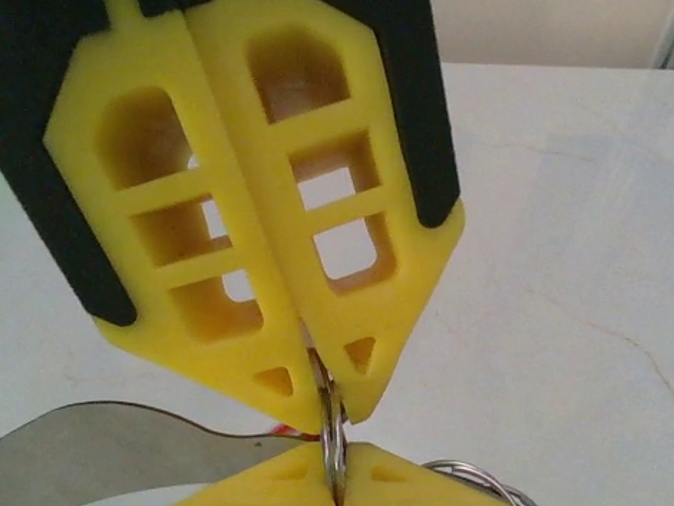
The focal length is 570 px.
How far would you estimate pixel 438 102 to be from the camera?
69 millimetres

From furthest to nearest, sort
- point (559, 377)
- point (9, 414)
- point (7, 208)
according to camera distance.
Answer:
1. point (7, 208)
2. point (559, 377)
3. point (9, 414)

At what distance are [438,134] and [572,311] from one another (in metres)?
0.29

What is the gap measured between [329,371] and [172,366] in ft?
0.07

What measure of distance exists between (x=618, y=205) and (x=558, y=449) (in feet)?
0.77

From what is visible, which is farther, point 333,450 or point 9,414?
point 9,414

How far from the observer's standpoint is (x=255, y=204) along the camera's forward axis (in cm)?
7.1

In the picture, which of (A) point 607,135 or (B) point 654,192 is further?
(A) point 607,135

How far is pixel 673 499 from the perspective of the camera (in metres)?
0.24

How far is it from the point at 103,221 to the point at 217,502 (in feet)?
0.12

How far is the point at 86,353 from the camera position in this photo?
0.28 metres

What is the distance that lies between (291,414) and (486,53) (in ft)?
2.25

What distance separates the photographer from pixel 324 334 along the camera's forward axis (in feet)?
0.26

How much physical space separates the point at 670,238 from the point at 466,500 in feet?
1.28

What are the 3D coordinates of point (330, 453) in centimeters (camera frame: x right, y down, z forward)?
(-0.1, 3.0, 8.4)

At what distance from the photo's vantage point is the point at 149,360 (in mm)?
78

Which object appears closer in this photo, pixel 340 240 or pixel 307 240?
pixel 307 240

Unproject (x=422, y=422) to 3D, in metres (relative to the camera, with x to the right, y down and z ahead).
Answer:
(0.040, 0.080, 0.264)

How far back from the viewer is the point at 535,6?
0.66 m

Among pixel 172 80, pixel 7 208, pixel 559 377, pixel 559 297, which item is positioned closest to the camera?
pixel 172 80

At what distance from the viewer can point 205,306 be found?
8.2cm

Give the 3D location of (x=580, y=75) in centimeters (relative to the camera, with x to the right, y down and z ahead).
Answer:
(26.6, -19.5, 62.2)

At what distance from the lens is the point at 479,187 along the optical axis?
1.401 ft
